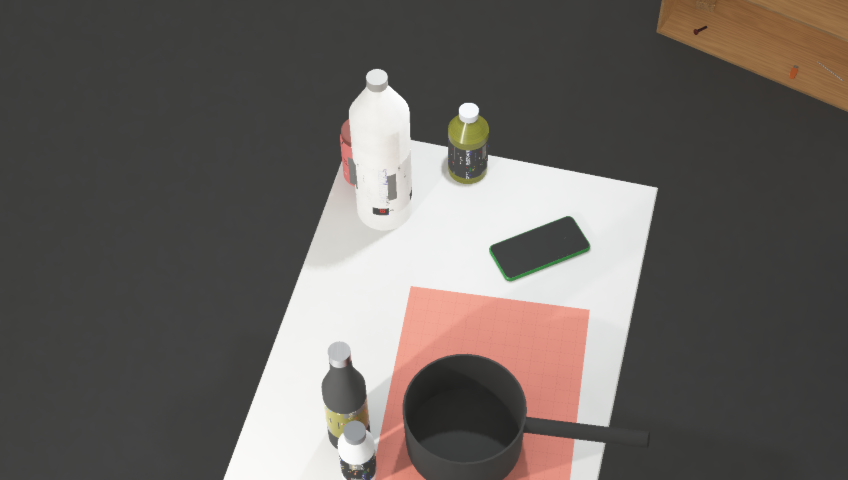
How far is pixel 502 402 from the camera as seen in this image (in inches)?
79.26

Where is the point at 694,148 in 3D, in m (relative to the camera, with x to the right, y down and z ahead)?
(0.653, -0.221, 3.380)

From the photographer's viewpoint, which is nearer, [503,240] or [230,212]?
[503,240]

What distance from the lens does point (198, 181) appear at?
10.969 feet

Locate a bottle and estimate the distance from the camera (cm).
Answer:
(468,145), 216.4 cm

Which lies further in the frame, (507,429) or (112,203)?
(112,203)

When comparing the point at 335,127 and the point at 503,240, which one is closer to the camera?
the point at 503,240

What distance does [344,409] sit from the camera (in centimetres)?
187.2

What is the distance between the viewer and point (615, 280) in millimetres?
2137

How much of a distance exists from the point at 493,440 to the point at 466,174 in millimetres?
460

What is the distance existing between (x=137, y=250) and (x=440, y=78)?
2.865ft

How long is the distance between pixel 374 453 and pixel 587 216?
554 mm

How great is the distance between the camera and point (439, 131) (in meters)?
3.421

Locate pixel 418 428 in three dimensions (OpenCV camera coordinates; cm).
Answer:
(-0.8, 26.8, 199.2)

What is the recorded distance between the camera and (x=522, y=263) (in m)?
2.147

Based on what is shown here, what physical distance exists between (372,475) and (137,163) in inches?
65.08

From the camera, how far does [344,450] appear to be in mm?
1871

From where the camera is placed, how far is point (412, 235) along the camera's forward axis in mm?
2190
